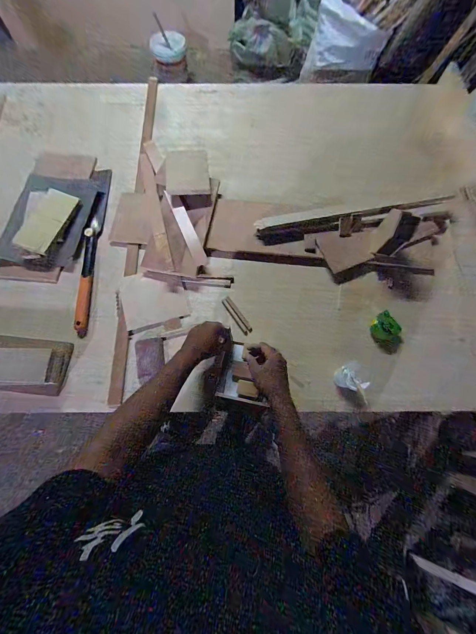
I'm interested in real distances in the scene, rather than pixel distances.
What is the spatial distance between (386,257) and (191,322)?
0.562m

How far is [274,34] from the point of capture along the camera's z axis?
1474mm

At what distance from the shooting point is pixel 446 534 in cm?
29.0

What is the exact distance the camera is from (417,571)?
294 mm

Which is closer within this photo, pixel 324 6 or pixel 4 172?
pixel 4 172

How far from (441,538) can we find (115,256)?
0.865 meters

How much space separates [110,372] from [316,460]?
0.528 meters

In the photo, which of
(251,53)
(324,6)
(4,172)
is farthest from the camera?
(251,53)

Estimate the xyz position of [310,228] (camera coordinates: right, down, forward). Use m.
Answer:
(0.212, -0.261, 0.766)

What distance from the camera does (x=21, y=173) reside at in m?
0.941

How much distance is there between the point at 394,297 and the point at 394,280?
4.7 cm

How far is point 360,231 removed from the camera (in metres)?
0.747

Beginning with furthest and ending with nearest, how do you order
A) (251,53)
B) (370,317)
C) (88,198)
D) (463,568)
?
(251,53), (88,198), (370,317), (463,568)

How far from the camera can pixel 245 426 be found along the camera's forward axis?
0.501 m

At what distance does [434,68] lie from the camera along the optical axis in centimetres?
142.1

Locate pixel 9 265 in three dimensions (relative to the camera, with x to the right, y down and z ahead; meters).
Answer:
(-0.639, -0.145, 0.728)

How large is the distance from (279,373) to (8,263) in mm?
797

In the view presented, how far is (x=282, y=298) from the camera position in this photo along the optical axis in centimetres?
76.9

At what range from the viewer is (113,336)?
70.0 centimetres

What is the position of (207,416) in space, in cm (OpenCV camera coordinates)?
(-6.0, 19.5, 50.8)

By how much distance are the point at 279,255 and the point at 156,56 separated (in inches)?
86.36

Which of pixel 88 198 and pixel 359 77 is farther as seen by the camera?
pixel 359 77

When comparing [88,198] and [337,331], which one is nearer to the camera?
[337,331]
